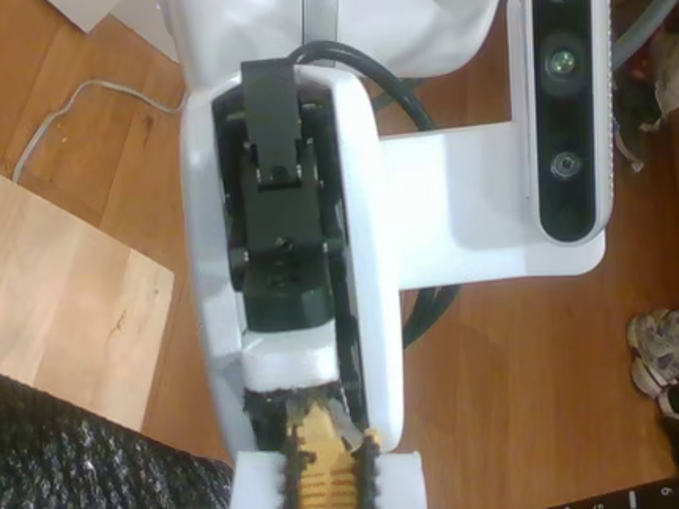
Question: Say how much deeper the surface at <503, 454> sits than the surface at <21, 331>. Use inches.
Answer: 62.3 inches

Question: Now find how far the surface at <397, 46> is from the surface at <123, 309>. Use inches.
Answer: 15.3 inches

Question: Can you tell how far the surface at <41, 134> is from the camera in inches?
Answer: 66.5 inches

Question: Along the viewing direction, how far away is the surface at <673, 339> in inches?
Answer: 114.6 inches

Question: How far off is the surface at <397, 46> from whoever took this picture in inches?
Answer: 16.0 inches

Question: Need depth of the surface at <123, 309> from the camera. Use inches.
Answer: 28.5 inches

